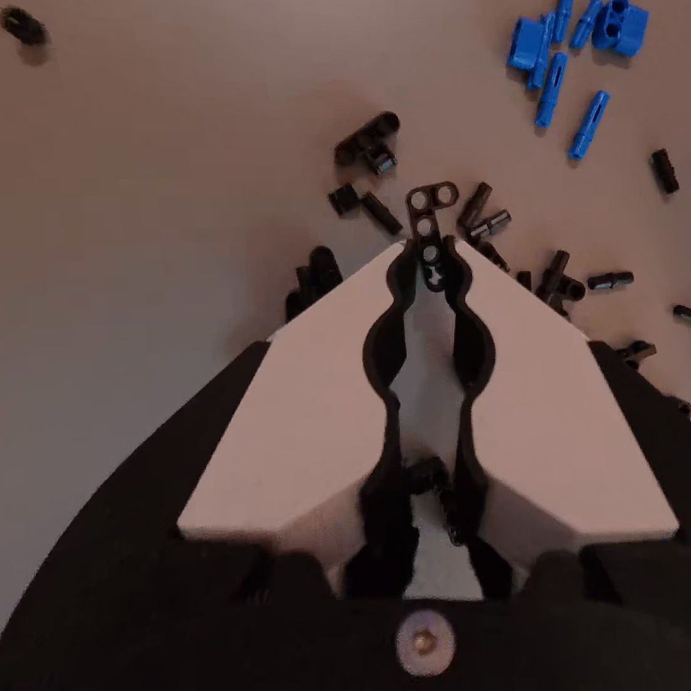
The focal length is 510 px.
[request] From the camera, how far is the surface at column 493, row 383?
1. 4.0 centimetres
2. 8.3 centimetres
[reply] 2.
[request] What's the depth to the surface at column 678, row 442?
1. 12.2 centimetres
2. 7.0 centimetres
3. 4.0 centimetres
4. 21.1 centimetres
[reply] 2.
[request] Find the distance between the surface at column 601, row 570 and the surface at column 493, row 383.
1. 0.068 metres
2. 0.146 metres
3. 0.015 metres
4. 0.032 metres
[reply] 4.
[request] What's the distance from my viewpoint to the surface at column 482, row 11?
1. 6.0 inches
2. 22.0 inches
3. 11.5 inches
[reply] 1.
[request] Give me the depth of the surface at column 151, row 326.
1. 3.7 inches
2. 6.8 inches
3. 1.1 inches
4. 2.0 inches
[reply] 2.
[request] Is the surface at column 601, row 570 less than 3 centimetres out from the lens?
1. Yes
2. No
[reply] 2.
